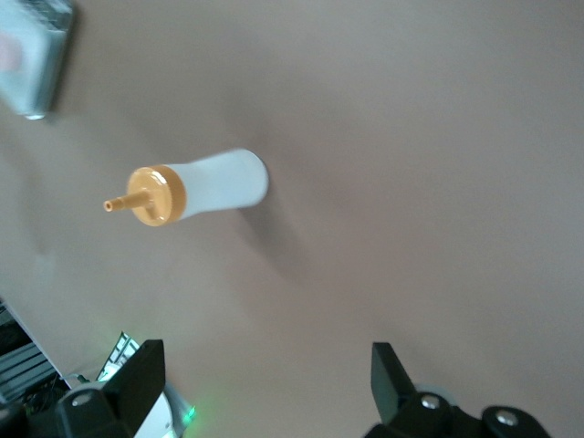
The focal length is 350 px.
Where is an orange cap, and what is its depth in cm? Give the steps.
Pixel: (157, 193)
Edge pixels: (139, 220), (158, 165)
Span in pixels = √((158 − 139)² + (220 − 165)²) = 58 px
Real span ≈ 5.2 cm
Distance from the camera = focal length × real span ÷ span in pixels = 350 × 5.2 ÷ 58 = 31.4 cm
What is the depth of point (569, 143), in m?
0.293
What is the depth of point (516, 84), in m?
0.302
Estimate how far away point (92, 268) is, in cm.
62.7
